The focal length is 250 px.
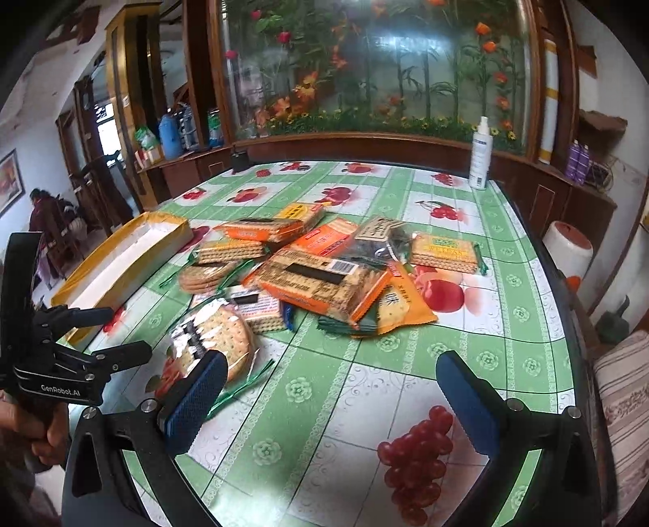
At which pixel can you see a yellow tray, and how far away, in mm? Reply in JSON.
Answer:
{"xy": [122, 260], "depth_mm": 367}

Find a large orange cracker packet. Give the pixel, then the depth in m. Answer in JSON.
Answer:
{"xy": [325, 284], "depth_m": 0.212}

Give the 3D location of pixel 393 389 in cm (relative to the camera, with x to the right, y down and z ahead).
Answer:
(5.0, 8.7, 18.0)

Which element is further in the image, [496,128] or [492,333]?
[496,128]

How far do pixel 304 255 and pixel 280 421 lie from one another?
0.158 metres

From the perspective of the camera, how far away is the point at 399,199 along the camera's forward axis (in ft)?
1.426

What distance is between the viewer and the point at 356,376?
19.2 cm

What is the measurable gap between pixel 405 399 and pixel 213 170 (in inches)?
67.14

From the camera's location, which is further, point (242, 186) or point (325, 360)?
point (242, 186)

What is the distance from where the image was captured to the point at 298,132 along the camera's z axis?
1241 mm

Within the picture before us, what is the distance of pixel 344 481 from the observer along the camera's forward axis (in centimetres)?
12.8

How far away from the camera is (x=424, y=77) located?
884mm

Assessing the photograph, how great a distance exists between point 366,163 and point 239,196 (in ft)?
1.105

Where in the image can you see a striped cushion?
(625,397)

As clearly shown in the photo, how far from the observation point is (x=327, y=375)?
19.5 centimetres

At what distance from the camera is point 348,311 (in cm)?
19.4

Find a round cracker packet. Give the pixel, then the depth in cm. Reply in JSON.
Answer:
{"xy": [219, 333], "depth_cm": 19.4}

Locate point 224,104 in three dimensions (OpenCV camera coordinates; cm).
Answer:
(-67.0, -110.1, 118.7)

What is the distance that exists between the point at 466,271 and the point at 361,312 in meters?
0.161

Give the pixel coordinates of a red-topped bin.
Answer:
(568,247)

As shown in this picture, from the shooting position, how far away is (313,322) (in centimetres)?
24.0

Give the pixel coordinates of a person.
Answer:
(41, 211)

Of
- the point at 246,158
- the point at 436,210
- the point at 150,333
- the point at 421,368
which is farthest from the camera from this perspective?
the point at 246,158
